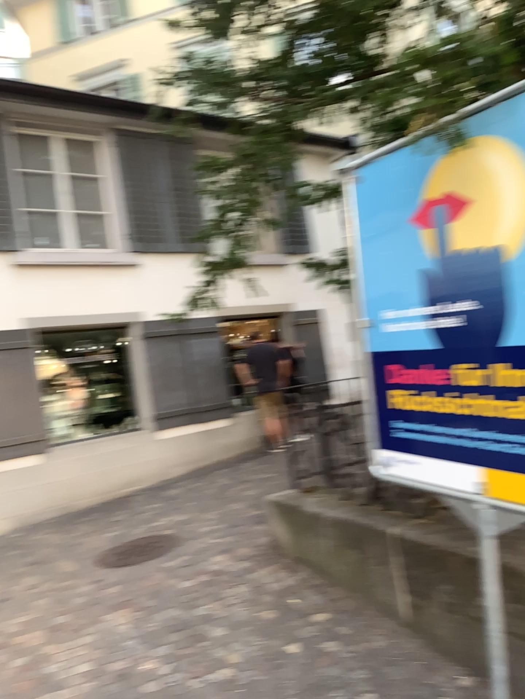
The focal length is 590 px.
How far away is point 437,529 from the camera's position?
3002 mm

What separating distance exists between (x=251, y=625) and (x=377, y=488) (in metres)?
1.13

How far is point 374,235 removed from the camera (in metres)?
2.24

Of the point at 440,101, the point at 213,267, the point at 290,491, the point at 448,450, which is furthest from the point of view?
the point at 290,491

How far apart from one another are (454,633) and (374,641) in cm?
42

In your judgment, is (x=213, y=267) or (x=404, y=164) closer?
(x=404, y=164)

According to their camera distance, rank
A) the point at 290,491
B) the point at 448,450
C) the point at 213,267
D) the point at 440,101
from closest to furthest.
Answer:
the point at 440,101
the point at 448,450
the point at 213,267
the point at 290,491

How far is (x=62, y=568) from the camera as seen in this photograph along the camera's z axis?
4727mm

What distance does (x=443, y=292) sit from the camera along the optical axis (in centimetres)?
199

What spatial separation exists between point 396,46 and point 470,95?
6.56 ft

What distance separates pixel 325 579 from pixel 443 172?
281cm

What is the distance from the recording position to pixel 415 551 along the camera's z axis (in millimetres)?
3008

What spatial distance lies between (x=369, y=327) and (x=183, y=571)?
276 cm

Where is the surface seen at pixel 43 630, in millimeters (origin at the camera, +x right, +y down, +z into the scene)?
(-1366, 1763, 3635)

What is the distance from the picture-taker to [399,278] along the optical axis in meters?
2.16

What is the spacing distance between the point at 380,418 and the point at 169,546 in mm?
3066

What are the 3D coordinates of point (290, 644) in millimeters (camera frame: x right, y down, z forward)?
(140, 1585, 3119)

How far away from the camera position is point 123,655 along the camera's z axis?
321 centimetres

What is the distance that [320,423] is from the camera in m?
4.18

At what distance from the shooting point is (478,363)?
1884 millimetres

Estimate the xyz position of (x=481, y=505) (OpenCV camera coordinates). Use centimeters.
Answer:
(71, 52, 192)

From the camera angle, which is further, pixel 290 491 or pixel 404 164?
pixel 290 491
